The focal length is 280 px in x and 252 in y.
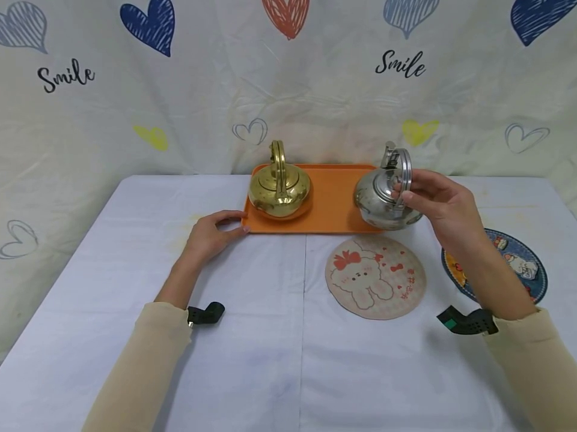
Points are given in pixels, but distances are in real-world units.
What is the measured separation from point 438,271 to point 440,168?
0.296 m

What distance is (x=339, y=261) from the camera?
521mm

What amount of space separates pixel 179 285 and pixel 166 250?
183 millimetres

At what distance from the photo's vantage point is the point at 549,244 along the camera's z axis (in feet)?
1.631

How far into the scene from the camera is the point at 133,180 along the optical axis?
2.313 ft

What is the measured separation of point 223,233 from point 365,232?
10.73 inches

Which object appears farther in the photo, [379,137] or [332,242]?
[379,137]

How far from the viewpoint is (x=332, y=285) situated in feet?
1.620

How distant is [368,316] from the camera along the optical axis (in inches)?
17.77

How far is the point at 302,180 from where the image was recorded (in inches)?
21.77

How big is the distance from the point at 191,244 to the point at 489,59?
1.989 feet

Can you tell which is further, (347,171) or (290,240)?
(347,171)

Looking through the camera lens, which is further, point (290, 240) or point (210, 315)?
point (290, 240)

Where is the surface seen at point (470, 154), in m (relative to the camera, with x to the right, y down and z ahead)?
(0.408, -0.153, 0.599)

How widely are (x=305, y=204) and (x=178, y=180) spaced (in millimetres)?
332

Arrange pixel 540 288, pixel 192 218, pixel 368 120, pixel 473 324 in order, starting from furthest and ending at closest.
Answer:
pixel 192 218, pixel 368 120, pixel 540 288, pixel 473 324

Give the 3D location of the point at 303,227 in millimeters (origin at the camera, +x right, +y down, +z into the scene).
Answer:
(31, 25, 580)

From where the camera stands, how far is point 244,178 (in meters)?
0.704

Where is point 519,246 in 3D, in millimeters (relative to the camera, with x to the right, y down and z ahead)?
(439, 65, 502)

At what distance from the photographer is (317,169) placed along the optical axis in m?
0.666

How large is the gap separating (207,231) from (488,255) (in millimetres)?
423

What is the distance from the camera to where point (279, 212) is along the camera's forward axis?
567mm

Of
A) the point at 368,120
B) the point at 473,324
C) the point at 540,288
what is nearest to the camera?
the point at 473,324
